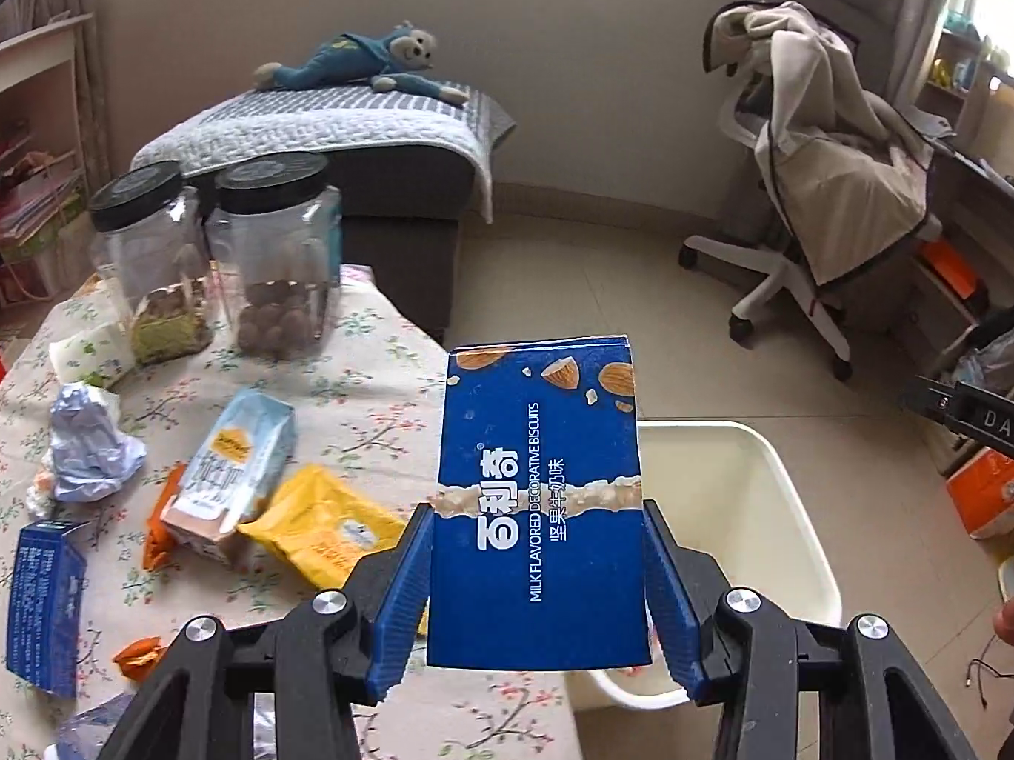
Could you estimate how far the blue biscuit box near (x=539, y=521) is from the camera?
The depth is 0.110 metres.
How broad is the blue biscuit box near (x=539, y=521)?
Somewhere near 0.052 metres.
